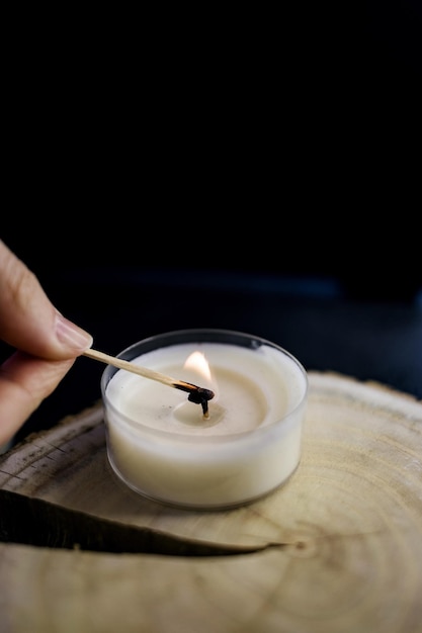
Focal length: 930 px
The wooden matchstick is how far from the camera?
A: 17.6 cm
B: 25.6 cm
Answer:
A
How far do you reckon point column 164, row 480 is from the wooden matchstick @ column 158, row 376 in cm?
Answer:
2.0 cm
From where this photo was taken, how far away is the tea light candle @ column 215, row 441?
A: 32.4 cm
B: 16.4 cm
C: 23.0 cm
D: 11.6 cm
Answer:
B
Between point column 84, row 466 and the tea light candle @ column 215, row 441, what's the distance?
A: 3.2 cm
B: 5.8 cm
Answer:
A
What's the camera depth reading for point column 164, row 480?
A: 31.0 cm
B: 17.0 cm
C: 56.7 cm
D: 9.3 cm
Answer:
B
